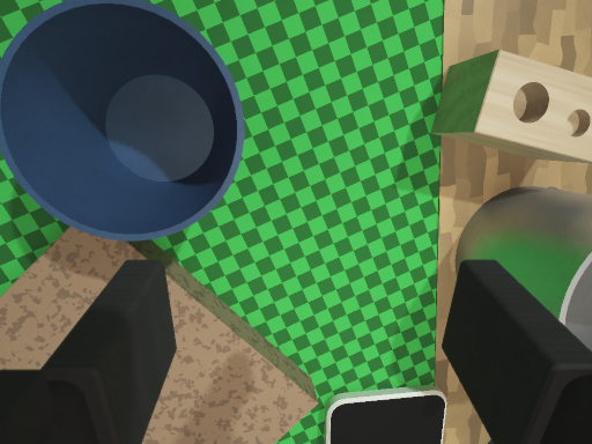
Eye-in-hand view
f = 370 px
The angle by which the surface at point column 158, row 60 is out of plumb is 14 deg.
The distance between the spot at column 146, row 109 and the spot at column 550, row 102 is 179 mm.
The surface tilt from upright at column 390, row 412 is 90 deg.
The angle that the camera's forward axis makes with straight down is 15 deg.
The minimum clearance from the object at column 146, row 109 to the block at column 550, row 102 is 99 mm.
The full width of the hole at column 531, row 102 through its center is 17 mm.
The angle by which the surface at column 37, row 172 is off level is 81 deg.
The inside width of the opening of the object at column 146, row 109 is 72 mm.
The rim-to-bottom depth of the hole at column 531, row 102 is 13 mm.
